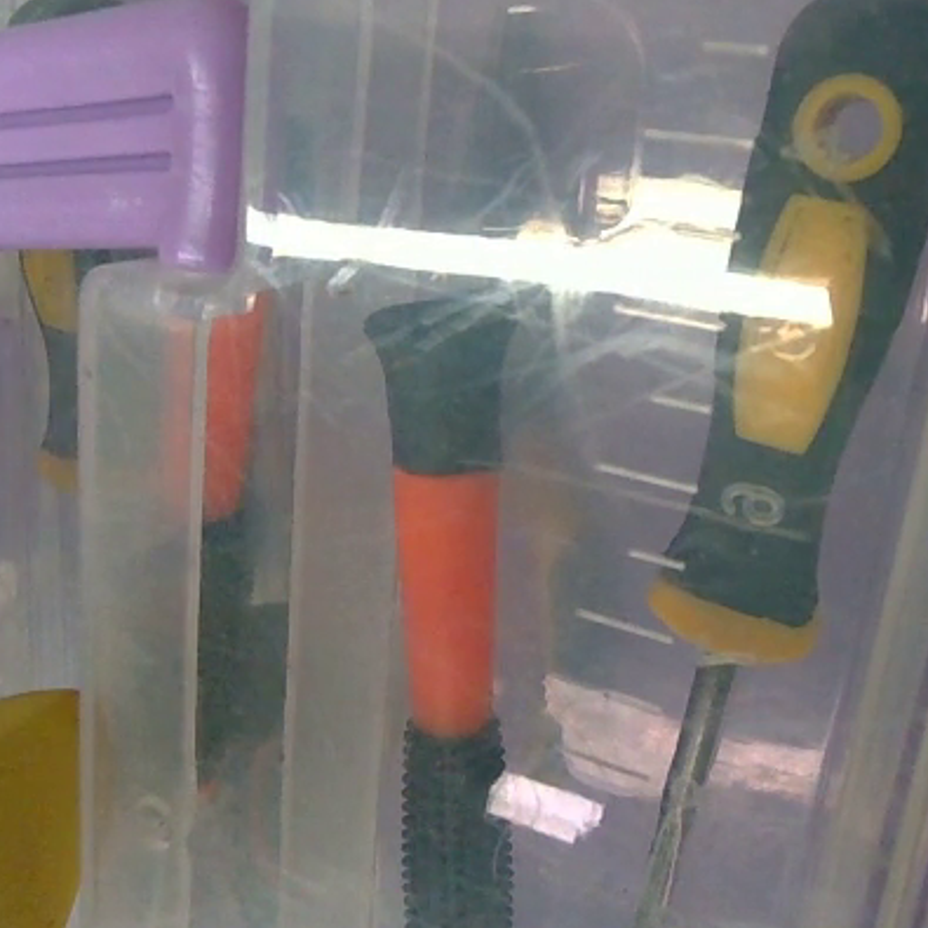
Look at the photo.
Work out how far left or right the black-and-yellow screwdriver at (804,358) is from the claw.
right: 2.0 cm
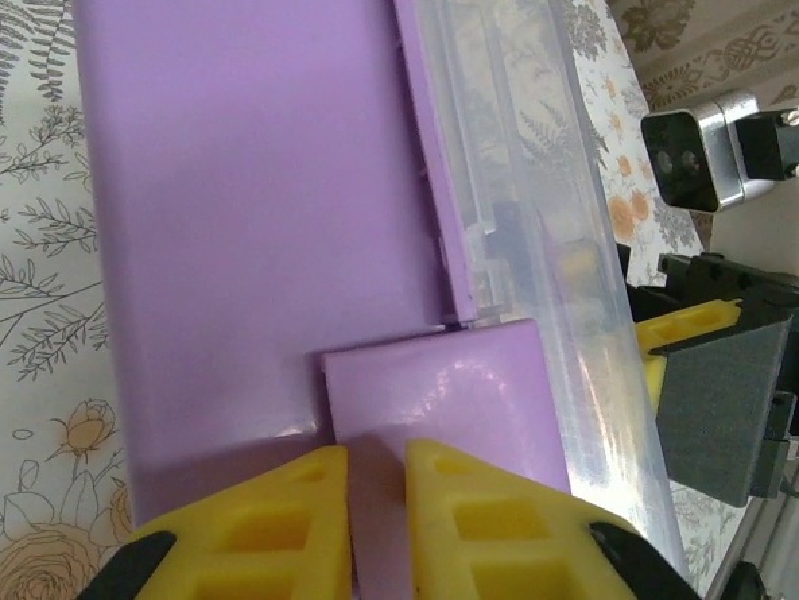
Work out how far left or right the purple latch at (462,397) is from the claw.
right: 1.6 cm
